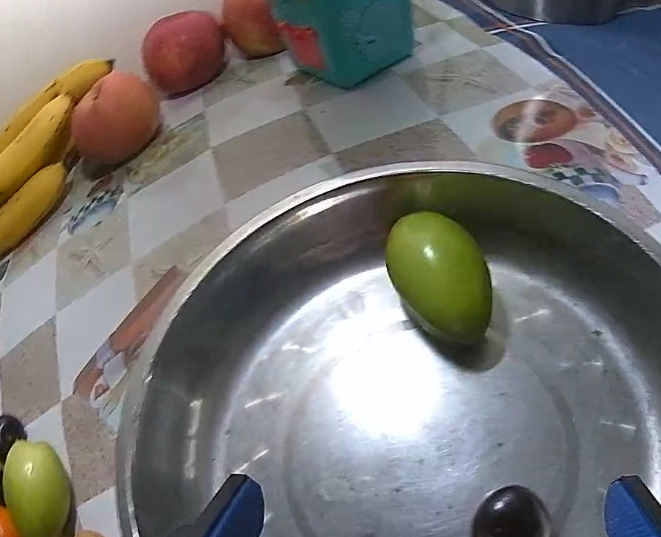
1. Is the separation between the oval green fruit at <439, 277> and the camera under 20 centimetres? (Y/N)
Y
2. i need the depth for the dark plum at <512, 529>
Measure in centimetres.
11.4
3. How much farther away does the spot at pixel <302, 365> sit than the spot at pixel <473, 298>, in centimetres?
3.0
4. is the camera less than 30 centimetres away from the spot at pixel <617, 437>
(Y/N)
Y
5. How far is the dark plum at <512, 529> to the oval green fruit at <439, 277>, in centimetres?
9.0
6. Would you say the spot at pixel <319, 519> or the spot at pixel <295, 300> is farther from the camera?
spot at pixel <295, 300>
